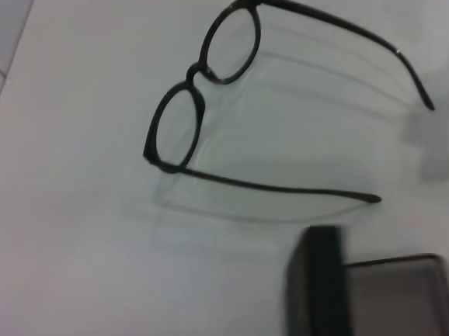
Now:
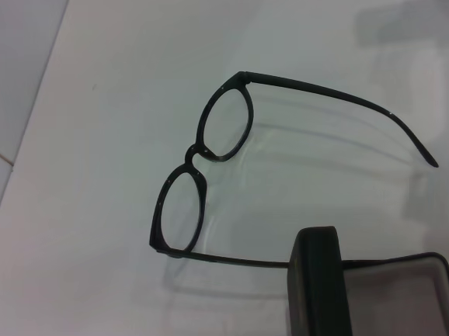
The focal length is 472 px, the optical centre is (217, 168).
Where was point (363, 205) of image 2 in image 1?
[359, 139]
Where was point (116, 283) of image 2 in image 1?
[108, 194]
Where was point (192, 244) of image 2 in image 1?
[185, 162]
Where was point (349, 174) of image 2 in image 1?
[349, 107]
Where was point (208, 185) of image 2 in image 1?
[206, 107]
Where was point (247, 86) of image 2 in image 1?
[257, 8]
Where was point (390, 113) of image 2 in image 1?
[397, 51]
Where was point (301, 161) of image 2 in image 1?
[303, 91]
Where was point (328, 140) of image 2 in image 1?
[333, 72]
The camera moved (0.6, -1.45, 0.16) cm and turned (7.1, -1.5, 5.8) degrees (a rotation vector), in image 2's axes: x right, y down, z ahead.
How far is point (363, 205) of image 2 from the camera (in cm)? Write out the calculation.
In image 1: (359, 139)
Lens distortion: small
Without the rotation = (359, 139) rotated by (-7.1, 1.5, -5.8) degrees = (372, 183)
Parallax in y = 183 - 205 = -22 px
Pixels from centre = 183 - 168 = 15 px
Depth = (focal length * move down - pixels from centre * move ahead) / parallax = (472 * (-1.45) - 15 * 0.16) / (-22) = (-684.4 - 2.4) / (-22) = -686.8 / (-22) = 31.2 cm
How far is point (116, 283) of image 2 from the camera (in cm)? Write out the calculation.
In image 1: (108, 194)
Lens distortion: small
Without the rotation = (108, 194) rotated by (-7.1, 1.5, -5.8) degrees = (125, 263)
Parallax in y = 263 - 283 = -20 px
Pixels from centre = 263 - 168 = 95 px
Depth = (focal length * move down - pixels from centre * move ahead) / parallax = (472 * (-1.45) - 95 * 0.16) / (-20) = (-684.4 - 15.2) / (-20) = -699.6 / (-20) = 35.0 cm
